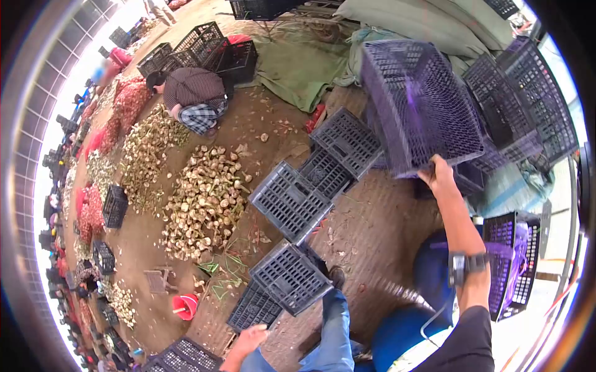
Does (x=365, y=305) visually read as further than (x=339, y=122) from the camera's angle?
Yes

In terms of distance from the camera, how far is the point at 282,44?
1.63m

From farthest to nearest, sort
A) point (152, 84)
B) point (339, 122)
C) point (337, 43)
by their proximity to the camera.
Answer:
point (337, 43), point (152, 84), point (339, 122)

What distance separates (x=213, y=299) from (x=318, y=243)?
2.961 feet

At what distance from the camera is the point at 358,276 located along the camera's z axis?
1.08 meters

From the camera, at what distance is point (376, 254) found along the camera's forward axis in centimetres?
109.9

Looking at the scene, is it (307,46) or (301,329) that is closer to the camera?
(301,329)

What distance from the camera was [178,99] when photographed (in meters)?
1.07

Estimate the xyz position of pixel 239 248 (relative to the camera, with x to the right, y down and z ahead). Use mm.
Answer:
(-414, 383, 1185)

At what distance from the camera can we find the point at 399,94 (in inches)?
17.58

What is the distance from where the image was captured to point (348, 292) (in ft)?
3.49

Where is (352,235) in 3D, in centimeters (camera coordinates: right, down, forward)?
(31.5, 27.5, 113.9)

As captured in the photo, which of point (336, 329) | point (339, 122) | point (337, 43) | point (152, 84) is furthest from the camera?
point (337, 43)

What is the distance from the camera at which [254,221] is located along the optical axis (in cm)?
120.6

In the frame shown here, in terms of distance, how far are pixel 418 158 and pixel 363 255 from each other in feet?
2.75

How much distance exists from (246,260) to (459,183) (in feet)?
4.38

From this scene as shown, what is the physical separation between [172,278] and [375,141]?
1904 millimetres

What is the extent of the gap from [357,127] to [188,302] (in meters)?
1.66

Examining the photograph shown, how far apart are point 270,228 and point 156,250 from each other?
1.21m

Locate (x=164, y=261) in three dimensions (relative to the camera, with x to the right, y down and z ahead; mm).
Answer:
(-1259, 647, 1328)

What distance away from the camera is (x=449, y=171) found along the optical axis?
0.36m

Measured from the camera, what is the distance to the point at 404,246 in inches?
43.21

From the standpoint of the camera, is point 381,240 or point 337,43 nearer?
point 381,240
